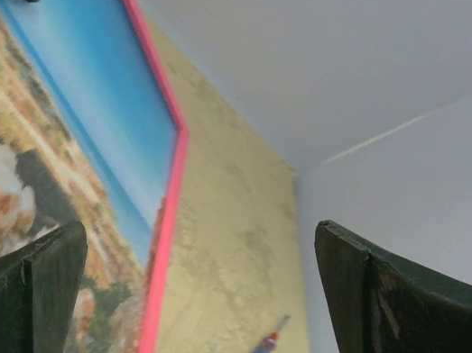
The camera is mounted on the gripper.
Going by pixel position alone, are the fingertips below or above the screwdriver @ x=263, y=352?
Above.
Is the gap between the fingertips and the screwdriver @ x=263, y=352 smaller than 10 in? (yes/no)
No.
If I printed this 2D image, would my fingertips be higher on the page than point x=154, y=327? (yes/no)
Yes.
